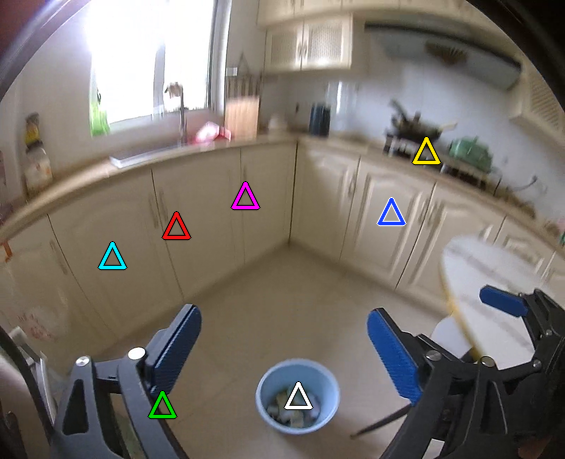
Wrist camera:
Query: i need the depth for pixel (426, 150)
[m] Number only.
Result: 0.879
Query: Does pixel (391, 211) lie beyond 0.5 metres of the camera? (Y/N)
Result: Y
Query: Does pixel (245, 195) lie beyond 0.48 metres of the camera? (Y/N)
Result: Y
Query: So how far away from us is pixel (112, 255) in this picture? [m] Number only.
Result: 0.679
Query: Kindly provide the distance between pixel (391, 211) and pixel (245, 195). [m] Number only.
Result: 0.769
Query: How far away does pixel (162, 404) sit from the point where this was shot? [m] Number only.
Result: 0.626
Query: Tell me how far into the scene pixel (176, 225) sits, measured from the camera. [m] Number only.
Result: 0.876
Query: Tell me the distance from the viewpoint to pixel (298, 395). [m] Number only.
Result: 0.659
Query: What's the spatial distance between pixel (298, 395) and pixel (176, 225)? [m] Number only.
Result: 0.834
